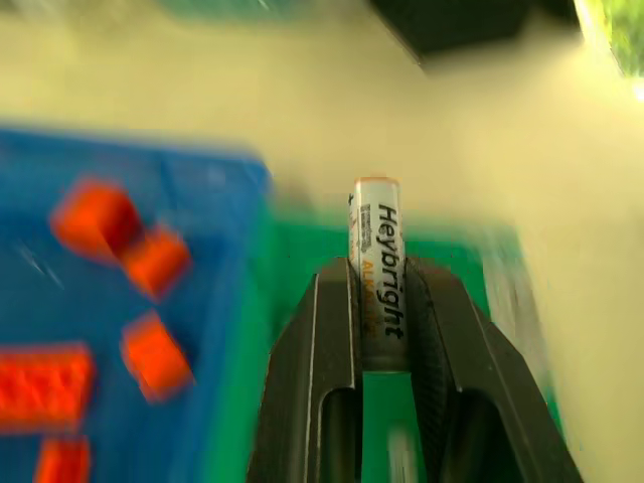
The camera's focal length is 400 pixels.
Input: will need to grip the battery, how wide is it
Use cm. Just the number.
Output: 1.0
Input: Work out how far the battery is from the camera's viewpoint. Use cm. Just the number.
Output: 8.7
